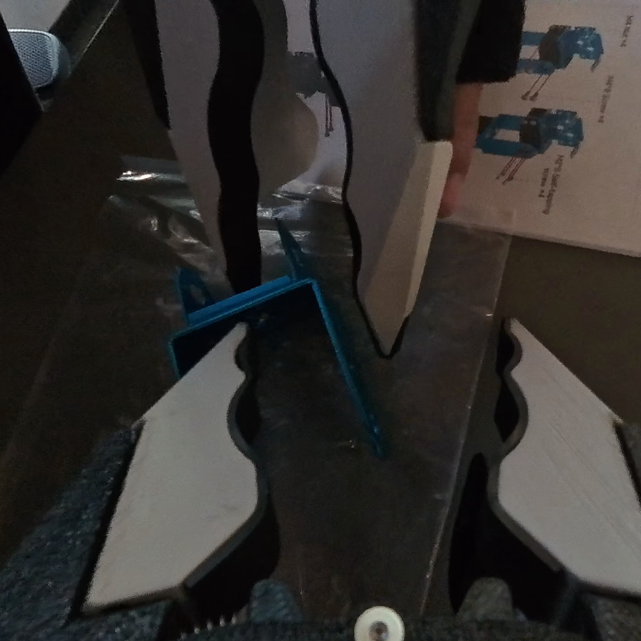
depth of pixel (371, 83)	4.0 inches
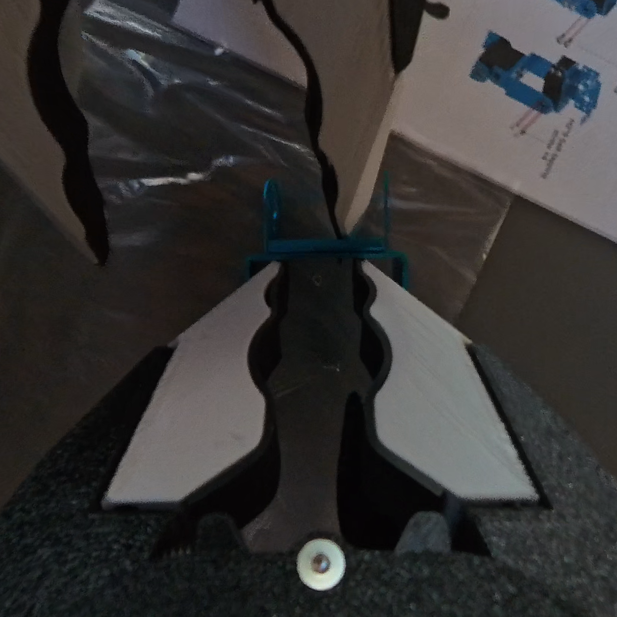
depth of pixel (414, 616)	1.8 inches
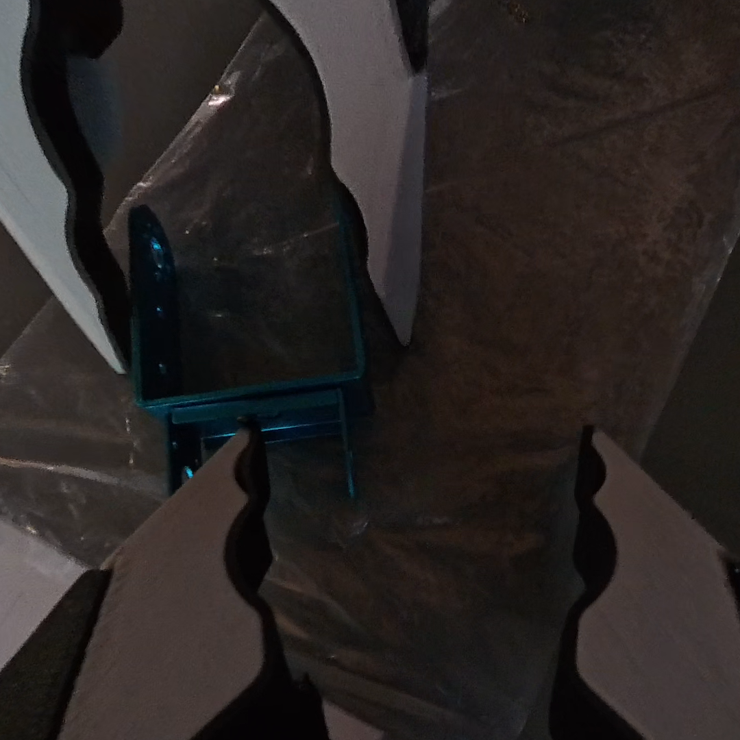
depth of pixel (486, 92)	8.0 inches
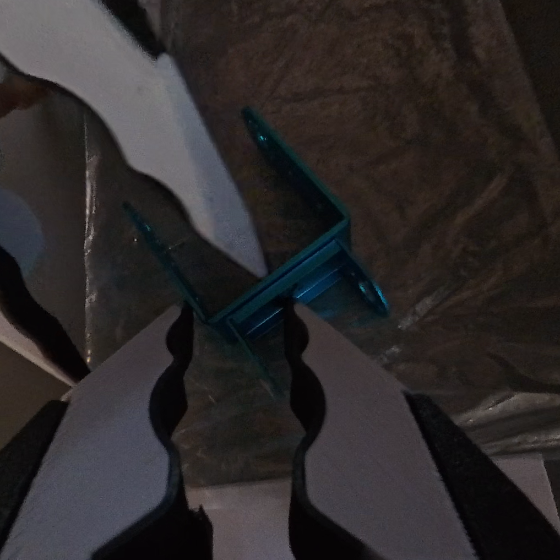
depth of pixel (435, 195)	6.5 inches
